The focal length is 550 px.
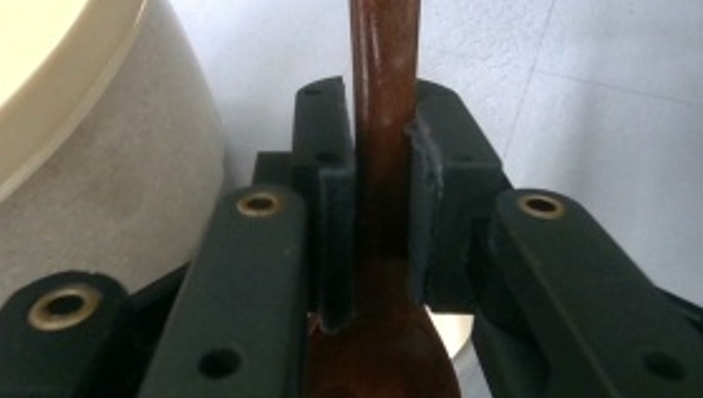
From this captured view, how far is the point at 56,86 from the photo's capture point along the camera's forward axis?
0.396ft

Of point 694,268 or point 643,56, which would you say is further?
point 643,56

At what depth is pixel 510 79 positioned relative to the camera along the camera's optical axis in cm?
27.6

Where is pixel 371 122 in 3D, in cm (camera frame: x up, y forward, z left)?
(1.4, 9.8, -0.4)

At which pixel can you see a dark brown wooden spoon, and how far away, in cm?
(384, 89), 9.4 cm

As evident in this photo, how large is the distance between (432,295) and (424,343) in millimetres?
14

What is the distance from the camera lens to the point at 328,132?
98 mm

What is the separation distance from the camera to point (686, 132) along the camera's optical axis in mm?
251

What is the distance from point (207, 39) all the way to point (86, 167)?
186 mm

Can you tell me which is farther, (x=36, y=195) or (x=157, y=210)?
(x=157, y=210)

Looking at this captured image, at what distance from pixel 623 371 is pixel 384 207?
55 mm

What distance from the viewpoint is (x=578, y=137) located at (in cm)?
25.6

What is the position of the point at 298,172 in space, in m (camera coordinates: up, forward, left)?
(0.004, 0.087, 0.009)

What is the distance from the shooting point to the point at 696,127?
252mm

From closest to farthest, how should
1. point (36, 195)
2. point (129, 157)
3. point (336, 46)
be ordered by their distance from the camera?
1. point (36, 195)
2. point (129, 157)
3. point (336, 46)

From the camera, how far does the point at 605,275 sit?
0.068m

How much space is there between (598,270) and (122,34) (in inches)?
4.79

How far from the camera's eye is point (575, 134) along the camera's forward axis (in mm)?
258
